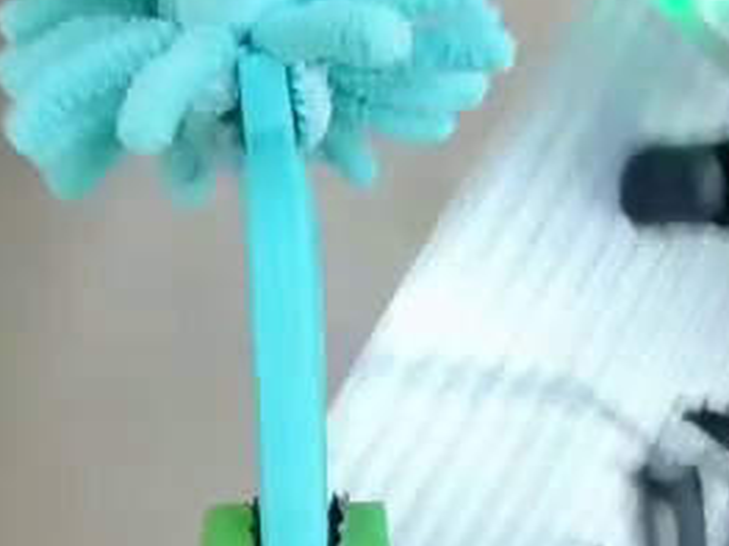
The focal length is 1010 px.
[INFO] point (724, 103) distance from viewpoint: 877 millimetres
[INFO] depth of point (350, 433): 736 millimetres
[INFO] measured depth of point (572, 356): 818 millimetres
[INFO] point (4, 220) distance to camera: 492 millimetres
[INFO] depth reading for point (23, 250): 497 millimetres
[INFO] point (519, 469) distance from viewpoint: 801 millimetres
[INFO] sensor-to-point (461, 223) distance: 768 millimetres
